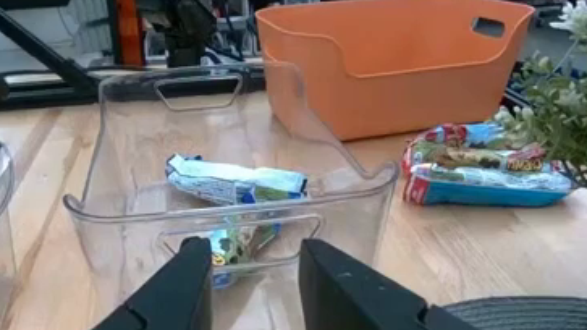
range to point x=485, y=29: 66.3 cm
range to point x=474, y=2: 67.4 cm
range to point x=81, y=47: 258.6 cm
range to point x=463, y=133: 52.5 cm
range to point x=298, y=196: 41.8 cm
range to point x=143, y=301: 7.3 cm
